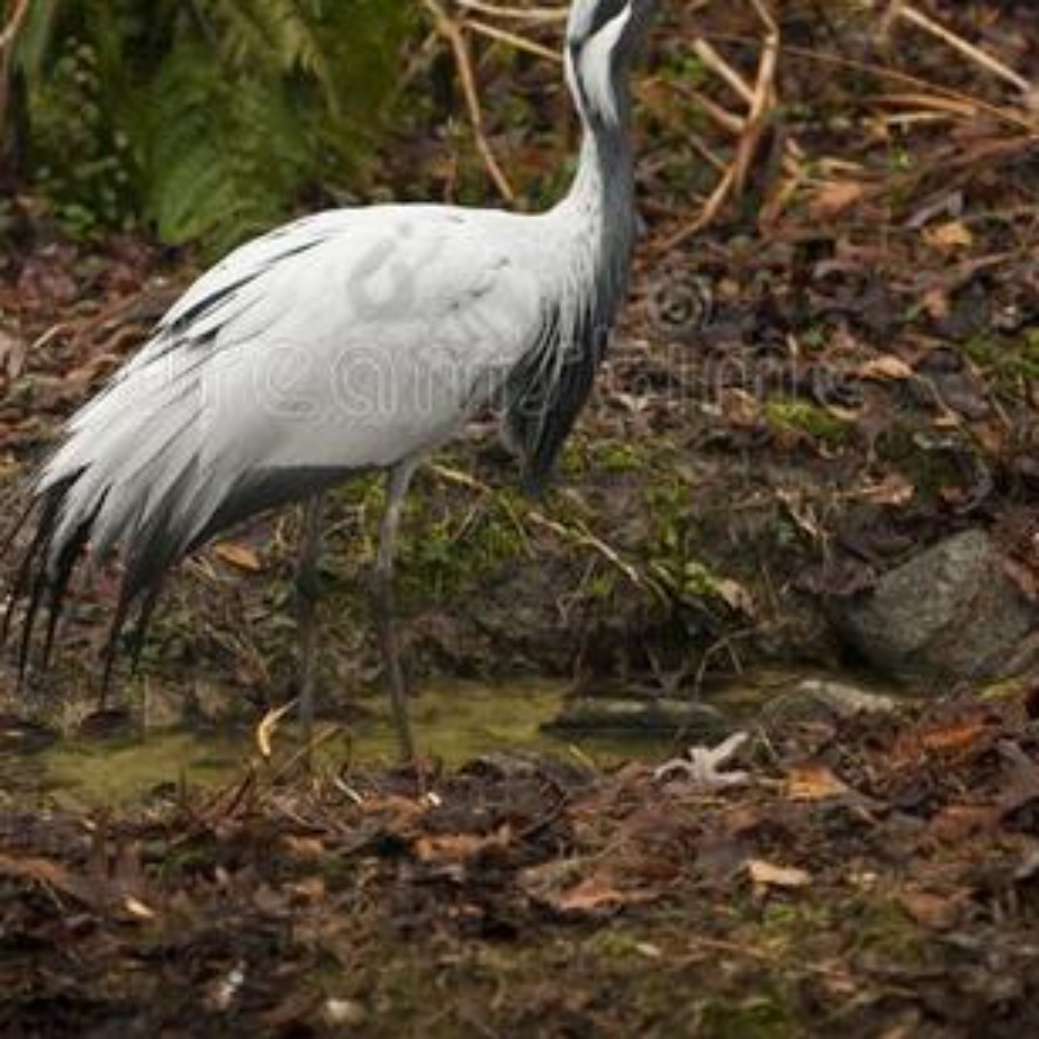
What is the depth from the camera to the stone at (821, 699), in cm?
1230.5
